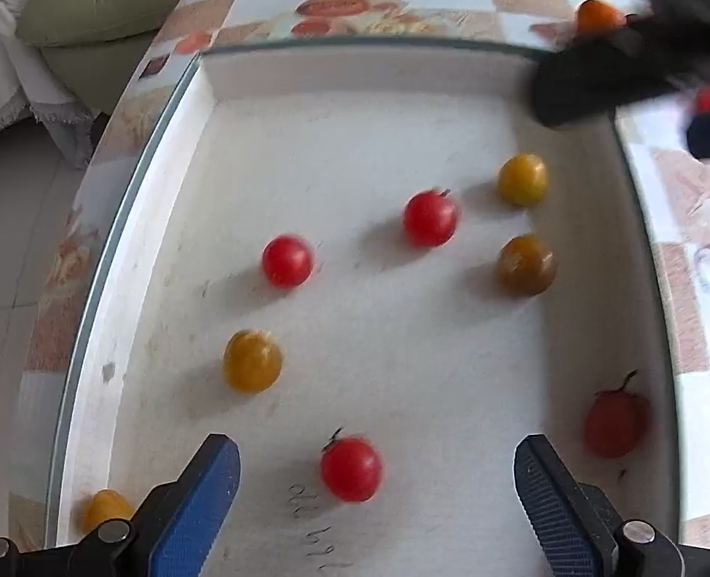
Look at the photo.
nearer item, point <384, 214> vs the white tray seen at <242, 72>:
point <384, 214>
nearer the camera, point <569, 230> or point <425, 527>:
point <425, 527>
depth of point <357, 457> (cm):
13
the white tray seen at <242, 72> to point <355, 325> dist (cm):
16
3D dist point <85, 506> to point <569, 230> (cm):
23
